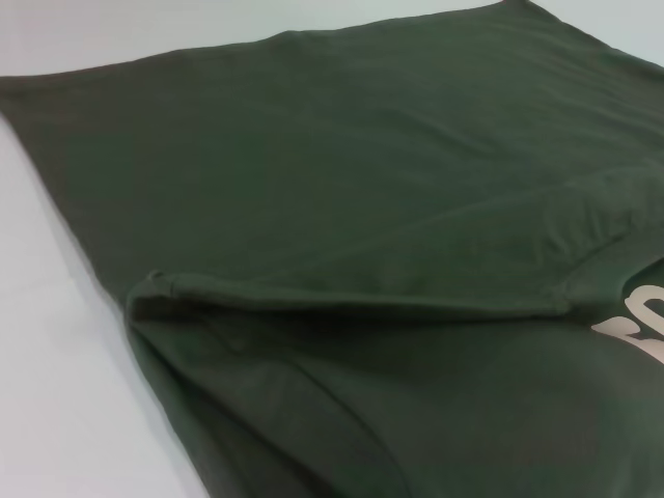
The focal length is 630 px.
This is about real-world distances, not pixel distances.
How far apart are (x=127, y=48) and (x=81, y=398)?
0.317 metres

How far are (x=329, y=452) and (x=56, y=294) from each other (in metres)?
0.138

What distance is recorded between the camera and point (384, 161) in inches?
15.02

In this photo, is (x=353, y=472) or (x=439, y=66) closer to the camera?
(x=353, y=472)

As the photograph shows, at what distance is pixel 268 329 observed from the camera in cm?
26.5

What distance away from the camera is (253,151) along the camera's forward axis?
376 millimetres

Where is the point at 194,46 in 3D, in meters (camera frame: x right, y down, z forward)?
(-0.099, -0.157, 0.485)

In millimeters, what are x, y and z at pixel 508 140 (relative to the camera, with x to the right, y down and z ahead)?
(120, -73, 414)

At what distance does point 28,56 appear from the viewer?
17.48 inches

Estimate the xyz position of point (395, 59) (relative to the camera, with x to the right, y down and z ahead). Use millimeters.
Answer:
(55, -150, 495)

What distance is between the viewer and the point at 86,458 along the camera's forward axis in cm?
21.8

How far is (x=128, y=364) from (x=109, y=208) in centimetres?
10.3

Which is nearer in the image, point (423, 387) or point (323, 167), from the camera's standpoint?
point (423, 387)

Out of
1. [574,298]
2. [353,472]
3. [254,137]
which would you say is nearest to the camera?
[353,472]

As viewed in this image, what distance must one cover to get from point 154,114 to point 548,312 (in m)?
0.260

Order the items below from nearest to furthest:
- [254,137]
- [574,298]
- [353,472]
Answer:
[353,472] → [574,298] → [254,137]

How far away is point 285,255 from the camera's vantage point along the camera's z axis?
0.306 metres

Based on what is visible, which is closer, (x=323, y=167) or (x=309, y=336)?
(x=309, y=336)

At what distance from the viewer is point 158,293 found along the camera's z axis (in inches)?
10.10

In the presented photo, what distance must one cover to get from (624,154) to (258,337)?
285 mm

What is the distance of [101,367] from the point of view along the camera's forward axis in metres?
0.247

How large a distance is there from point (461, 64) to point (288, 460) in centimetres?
37.6

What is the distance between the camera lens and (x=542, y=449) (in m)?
0.232
